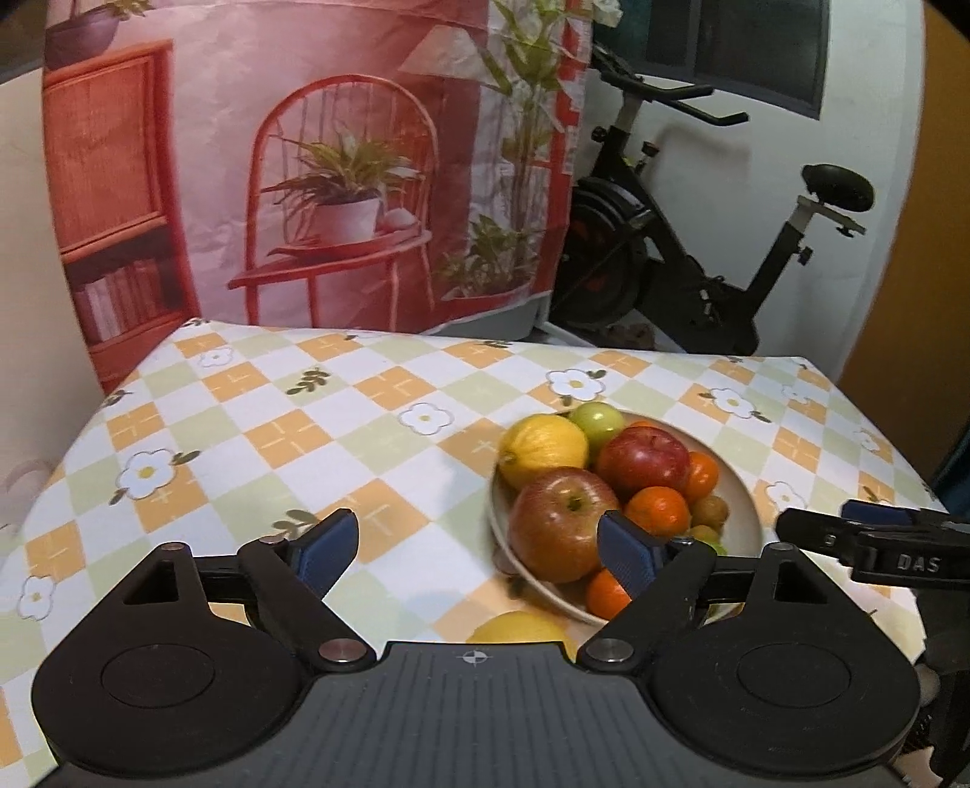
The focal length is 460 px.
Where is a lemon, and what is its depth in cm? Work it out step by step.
Position in the image: (544, 441)
Edge pixels: (497, 462), (583, 432)
Apparent size = √((583 − 497)² + (462 − 432)²) = 91 px
True size ≈ 5.9 cm
Distance from the camera = focal length × true size ÷ apparent size = 460 × 5.9 ÷ 91 = 29.8 cm
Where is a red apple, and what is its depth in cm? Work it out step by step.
Position in the image: (557, 510)
Edge pixels: (541, 580), (578, 468)
Apparent size = √((578 − 541)² + (580 − 468)²) = 118 px
True size ≈ 6.4 cm
Distance from the camera = focal length × true size ÷ apparent size = 460 × 6.4 ÷ 118 = 24.9 cm
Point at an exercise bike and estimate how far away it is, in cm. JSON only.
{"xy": [607, 274], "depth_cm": 133.2}
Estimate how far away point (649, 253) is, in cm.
125.9
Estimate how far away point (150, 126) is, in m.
0.43
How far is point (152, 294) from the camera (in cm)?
57.5
